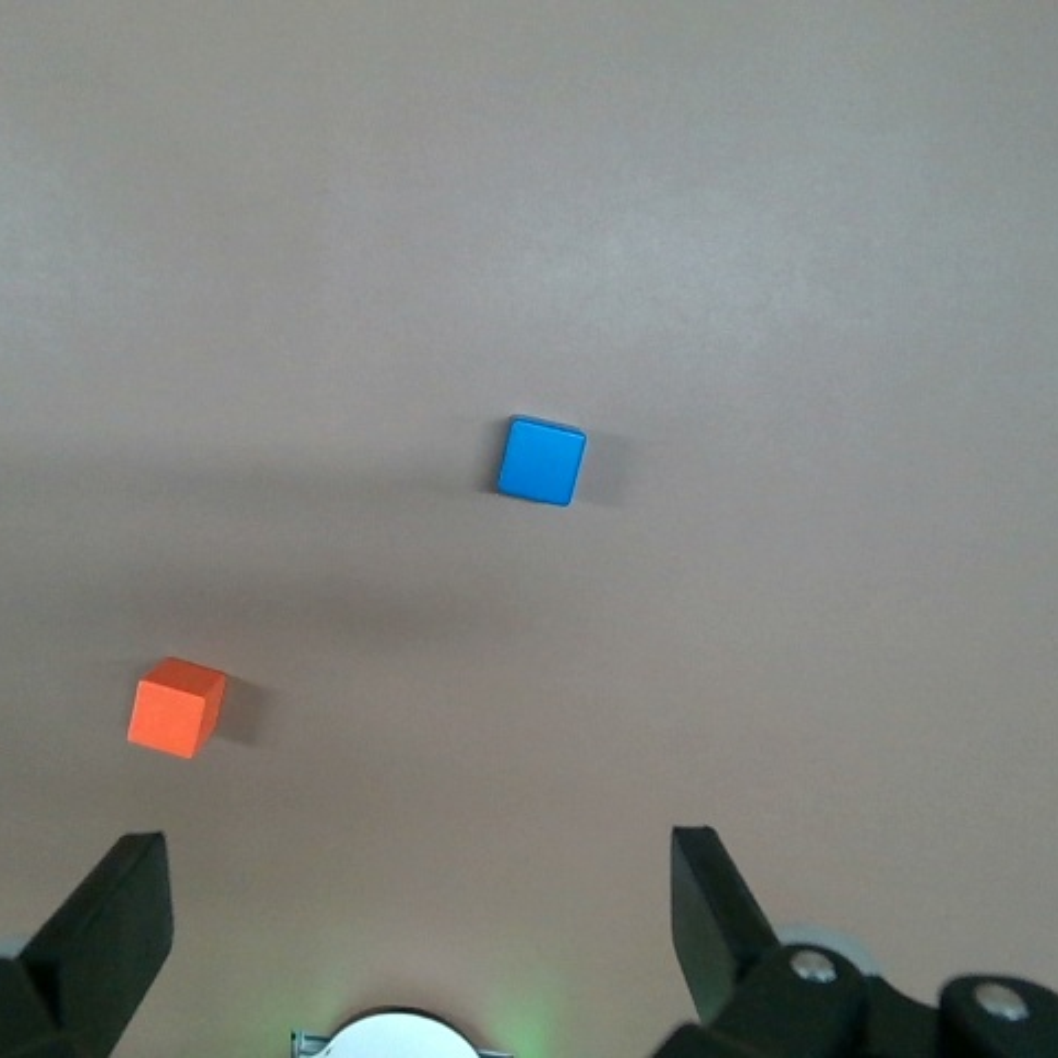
Along the horizontal axis of the image, is the blue block at pixel (543, 461) left or right of the red block at pixel (179, 695)?
Right
In this gripper camera view, is the blue block at pixel (543, 461) too wide to fit between fingers that open to 100 millimetres?
No
Suppose the fingers open to 30 millimetres. Is the red block at pixel (179, 695) too wide to slip between them?
Yes
